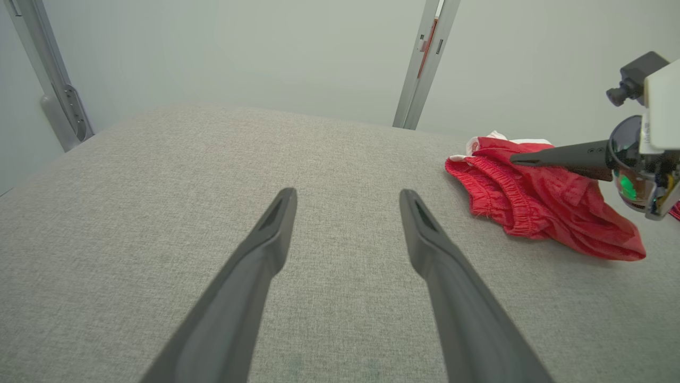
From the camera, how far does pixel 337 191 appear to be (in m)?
0.28

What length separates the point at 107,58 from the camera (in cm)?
69.6

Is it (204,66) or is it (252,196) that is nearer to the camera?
(252,196)

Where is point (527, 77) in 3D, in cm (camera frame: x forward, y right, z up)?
(68.9, 51.6, 28.9)

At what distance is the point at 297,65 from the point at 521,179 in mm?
613

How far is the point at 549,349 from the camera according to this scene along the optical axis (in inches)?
7.29

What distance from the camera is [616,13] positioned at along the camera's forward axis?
58.8cm

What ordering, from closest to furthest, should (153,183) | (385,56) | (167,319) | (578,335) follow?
(167,319) → (578,335) → (153,183) → (385,56)

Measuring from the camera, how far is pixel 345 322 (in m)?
0.18

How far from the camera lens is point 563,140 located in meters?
0.79

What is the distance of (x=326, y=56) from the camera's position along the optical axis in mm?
680

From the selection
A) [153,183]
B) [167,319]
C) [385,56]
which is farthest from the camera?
[385,56]

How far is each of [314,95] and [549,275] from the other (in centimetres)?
66.8

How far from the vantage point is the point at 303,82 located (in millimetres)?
722

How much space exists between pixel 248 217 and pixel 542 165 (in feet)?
0.95

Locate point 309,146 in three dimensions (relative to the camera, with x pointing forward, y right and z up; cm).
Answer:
(35.5, -4.0, 5.0)

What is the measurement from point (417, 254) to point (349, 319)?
5.01 inches

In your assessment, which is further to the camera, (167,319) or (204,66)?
(204,66)

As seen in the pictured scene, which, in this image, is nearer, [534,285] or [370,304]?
[370,304]

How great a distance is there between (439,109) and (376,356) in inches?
28.40

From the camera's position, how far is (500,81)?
2.290 ft

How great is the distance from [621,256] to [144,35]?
1011mm

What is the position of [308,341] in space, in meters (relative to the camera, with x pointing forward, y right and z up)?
(0.171, -0.021, -0.106)
